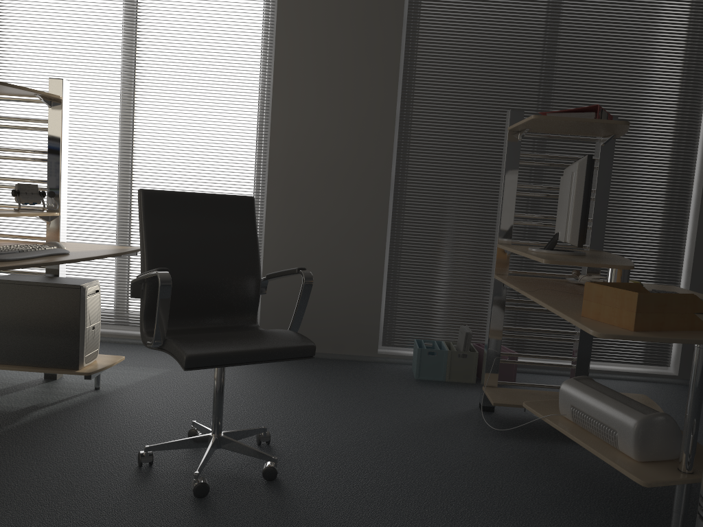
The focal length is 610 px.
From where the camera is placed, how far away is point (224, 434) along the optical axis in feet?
7.83

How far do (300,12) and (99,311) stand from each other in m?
2.19

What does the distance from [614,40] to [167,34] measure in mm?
2915

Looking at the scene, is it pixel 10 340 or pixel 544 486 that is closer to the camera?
pixel 544 486

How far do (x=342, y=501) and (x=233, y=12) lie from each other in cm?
313

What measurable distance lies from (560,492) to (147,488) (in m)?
1.54

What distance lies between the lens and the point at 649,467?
1942mm

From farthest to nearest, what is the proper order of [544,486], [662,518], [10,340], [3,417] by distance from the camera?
[10,340], [3,417], [544,486], [662,518]

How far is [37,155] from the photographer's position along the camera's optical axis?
403 cm

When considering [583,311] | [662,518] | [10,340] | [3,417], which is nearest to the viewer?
[583,311]

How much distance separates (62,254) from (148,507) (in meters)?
1.22

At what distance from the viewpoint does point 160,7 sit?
3911 mm

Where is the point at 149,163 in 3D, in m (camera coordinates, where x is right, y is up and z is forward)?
(-1.33, 0.66, 4.01)

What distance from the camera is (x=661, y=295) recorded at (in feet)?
6.01

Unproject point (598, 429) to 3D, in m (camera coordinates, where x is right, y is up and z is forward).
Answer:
(0.87, -0.58, 2.14)

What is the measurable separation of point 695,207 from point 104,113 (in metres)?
3.92

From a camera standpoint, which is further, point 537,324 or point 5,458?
point 537,324

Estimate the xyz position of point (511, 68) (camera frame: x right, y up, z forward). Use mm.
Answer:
(1033, 1258, 3922)

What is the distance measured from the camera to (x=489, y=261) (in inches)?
160

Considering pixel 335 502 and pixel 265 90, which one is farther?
pixel 265 90

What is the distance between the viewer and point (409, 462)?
8.24 ft

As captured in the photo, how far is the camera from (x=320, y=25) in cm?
385

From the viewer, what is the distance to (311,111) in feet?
12.8
